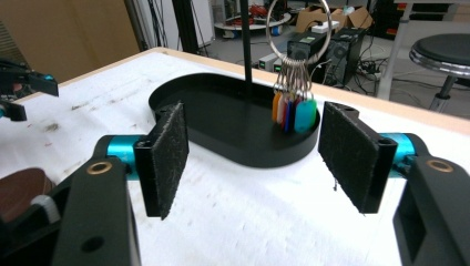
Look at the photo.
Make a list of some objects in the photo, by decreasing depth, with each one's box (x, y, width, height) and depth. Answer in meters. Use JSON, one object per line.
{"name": "cardboard box", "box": [296, 6, 76, 26], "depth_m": 2.194}
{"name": "cardboard box", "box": [0, 0, 140, 82], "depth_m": 1.590}
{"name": "black computer tower", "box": [325, 28, 41, 58], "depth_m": 1.552}
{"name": "black computer tower", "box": [287, 32, 39, 51], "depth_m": 1.485}
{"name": "black stool", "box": [409, 34, 61, 78], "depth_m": 0.786}
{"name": "black oval tray", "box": [149, 73, 171, 94], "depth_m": 0.387}
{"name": "colorful key bunch", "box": [272, 91, 45, 42], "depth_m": 0.329}
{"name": "brown round object", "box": [0, 168, 54, 55], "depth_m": 0.274}

